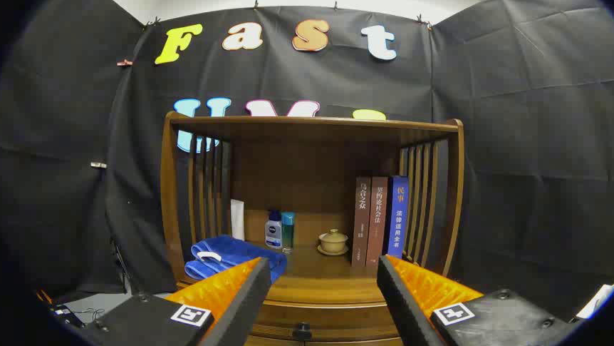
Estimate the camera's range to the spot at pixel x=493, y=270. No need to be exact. approximately 65 cm
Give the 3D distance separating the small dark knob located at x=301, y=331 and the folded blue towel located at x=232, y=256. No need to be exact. approximately 23 cm
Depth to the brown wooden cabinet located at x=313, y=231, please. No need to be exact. approximately 70 cm
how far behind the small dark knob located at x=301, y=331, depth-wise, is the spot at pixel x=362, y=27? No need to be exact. approximately 76 cm
